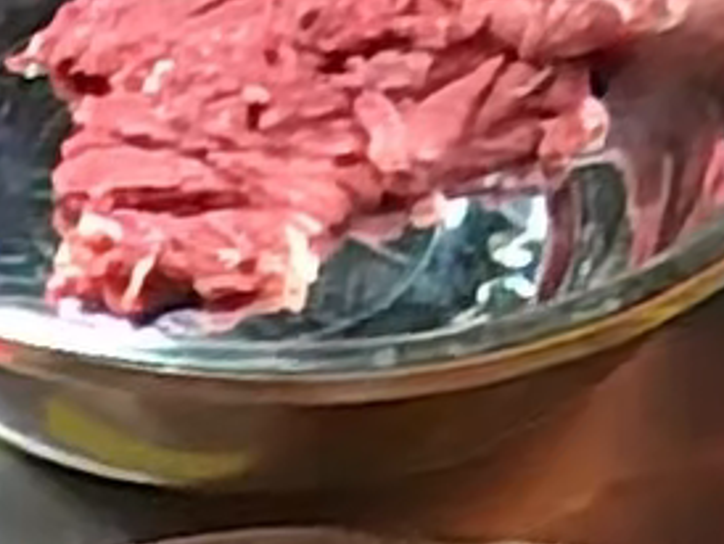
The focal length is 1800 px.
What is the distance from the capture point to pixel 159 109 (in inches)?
25.87

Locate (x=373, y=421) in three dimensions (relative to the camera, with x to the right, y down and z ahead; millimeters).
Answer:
(3, 45, 547)

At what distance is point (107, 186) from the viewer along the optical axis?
2.115ft

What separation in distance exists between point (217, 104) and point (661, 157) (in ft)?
0.647

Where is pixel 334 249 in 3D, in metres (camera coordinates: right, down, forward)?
(-0.010, -0.008, 0.666)

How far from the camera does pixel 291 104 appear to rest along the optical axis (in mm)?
659

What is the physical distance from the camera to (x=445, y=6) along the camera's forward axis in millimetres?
685

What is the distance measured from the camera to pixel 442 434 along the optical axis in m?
0.552

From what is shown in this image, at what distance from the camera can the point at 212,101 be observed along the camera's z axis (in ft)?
2.107

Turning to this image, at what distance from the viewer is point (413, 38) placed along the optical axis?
26.77 inches

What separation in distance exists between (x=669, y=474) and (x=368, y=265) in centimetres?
18.3

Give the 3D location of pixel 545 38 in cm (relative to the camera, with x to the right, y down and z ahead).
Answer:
(6.8, -8.7, 68.8)

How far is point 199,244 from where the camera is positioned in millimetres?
631

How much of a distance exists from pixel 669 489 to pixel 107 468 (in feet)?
0.953

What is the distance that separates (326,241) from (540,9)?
0.121m

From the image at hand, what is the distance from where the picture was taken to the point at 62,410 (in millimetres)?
545

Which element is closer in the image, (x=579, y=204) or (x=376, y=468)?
(x=376, y=468)

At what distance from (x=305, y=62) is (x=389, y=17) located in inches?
1.44

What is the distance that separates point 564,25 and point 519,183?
6.3 centimetres
